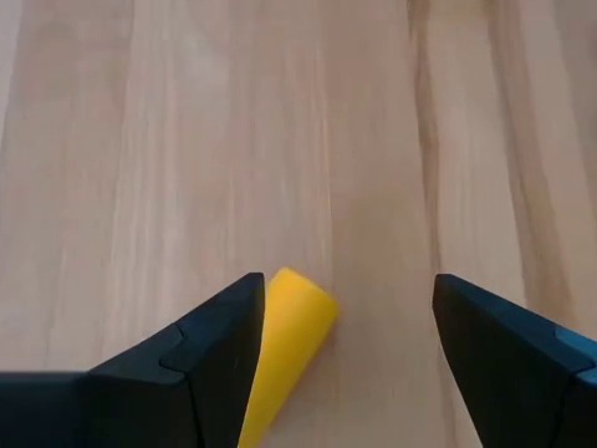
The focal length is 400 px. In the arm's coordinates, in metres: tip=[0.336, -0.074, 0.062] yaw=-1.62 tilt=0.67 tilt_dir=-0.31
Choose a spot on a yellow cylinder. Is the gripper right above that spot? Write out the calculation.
Yellow cylinder: pixel (301, 310)
Going straight down, the gripper lands at: (319, 311)
Offset right in the picture ≈ -0.007 m
Offset up in the picture ≈ 0.001 m
Picture right, in the arm's axes = (cos(yaw), sin(yaw)) = (cos(-1.62), sin(-1.62)) = (-0.049, -0.999)
Picture up, in the arm's axes = (-sin(yaw), cos(yaw)) = (0.999, -0.049)
Move = offset right × picture right + offset up × picture up = -0.007 × (-0.049, -0.999) + 0.001 × (0.999, -0.049) = (0.001, 0.007) m
Target = tip + move = (0.336, -0.074) + (0.001, 0.007) = (0.337, -0.067) m
Distance to move = √(0.001² + 0.007²) = 0.007 m
Lined up (within 0.02 m)? 0.007 < 0.02, so yes
